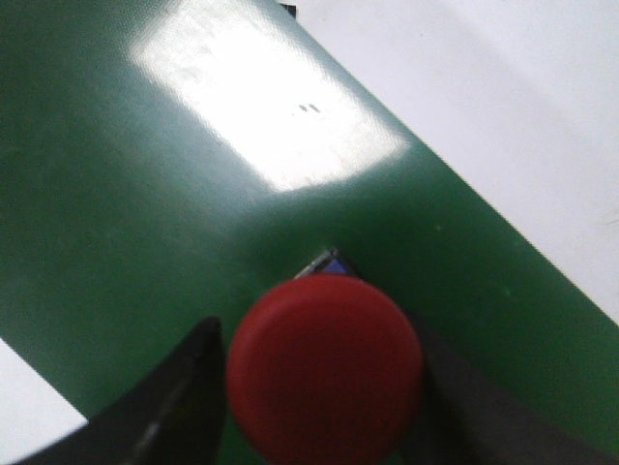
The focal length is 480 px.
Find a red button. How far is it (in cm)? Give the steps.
Position in the image: (325, 362)
Edges: (227, 369), (422, 369)
Size in the image = 422 − 227 = 195 px
Physical size ≈ 3.8 cm
Depth = focal length × physical size / size in the image = 480 × 3.8 / 195 = 9.4 cm
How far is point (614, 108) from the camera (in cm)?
23.5
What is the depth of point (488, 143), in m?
0.23
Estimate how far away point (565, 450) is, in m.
0.06
